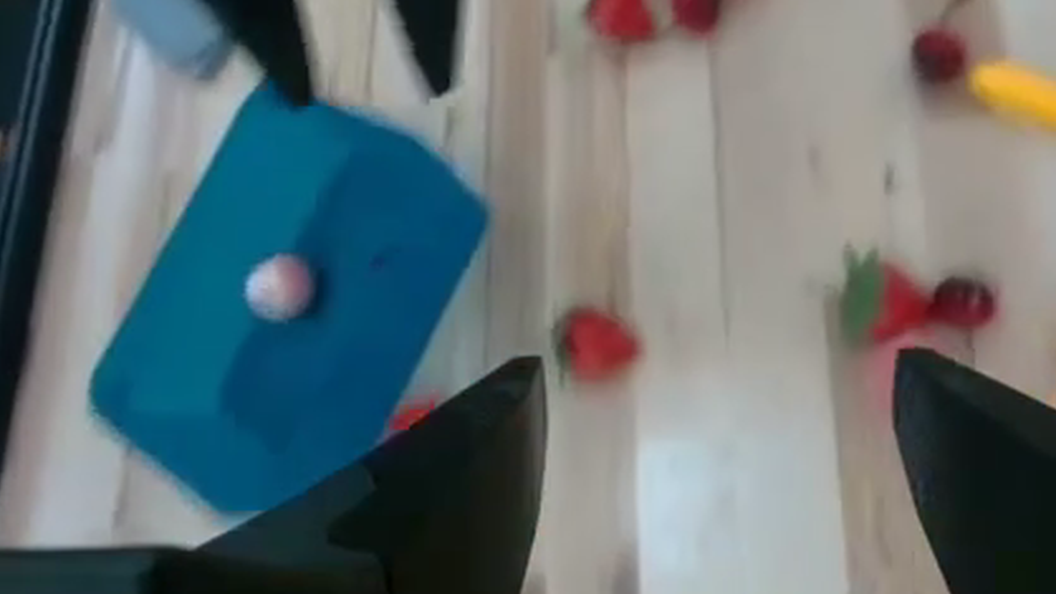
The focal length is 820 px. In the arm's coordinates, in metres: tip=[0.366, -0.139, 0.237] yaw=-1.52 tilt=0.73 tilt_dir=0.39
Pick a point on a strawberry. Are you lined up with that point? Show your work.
Strawberry: pixel (594, 342)
Where the gripper would land if it went straight down: (844, 479)
Offset right in the picture ≈ -0.101 m
Offset up in the picture ≈ 0.059 m
Picture right, in the arm's axes = (cos(yaw), sin(yaw)) = (cos(-1.52), sin(-1.52)) = (0.051, -0.999)
Picture up, in the arm's axes = (-sin(yaw), cos(yaw)) = (0.999, 0.051)
Move = offset right × picture right + offset up × picture up = -0.101 × (0.051, -0.999) + 0.059 × (0.999, 0.051) = (0.054, 0.104) m
Goal = tip + move = (0.366, -0.139) + (0.054, 0.104) = (0.420, -0.035) m
Distance to move = √(0.054² + 0.104²) = 0.117 m
Lined up (within 0.02 m)? 0.117 ≥ 0.02, so no
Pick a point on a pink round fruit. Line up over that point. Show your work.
Pink round fruit: pixel (281, 286)
Where the gripper would land if it went straight down: (844, 479)
Offset right in the picture ≈ -0.274 m
Offset up in the picture ≈ 0.100 m
Picture right, in the arm's axes = (cos(yaw), sin(yaw)) = (cos(-1.52), sin(-1.52)) = (0.051, -0.999)
Picture up, in the arm's axes = (-sin(yaw), cos(yaw)) = (0.999, 0.051)
Move = offset right × picture right + offset up × picture up = -0.274 × (0.051, -0.999) + 0.100 × (0.999, 0.051) = (0.086, 0.279) m
Goal = tip + move = (0.366, -0.139) + (0.086, 0.279) = (0.452, 0.140) m
Distance to move = √(0.086² + 0.279²) = 0.292 m
Already lined up (within 0.02 m)? 0.292 ≥ 0.02, so no
